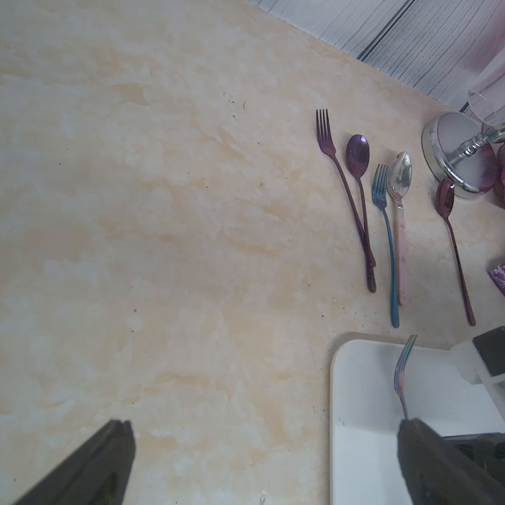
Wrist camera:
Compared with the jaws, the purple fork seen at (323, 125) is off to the right.
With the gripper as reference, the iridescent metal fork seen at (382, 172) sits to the right.
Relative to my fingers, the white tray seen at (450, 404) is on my right.
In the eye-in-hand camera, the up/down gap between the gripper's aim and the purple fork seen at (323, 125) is 68 millimeters up.
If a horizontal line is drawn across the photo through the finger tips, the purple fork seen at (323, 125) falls above it.
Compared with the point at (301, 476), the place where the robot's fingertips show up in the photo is higher.
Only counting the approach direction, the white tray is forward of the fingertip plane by 165 millimeters.
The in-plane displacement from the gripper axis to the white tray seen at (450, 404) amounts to 236 millimeters right and 207 millimeters down.
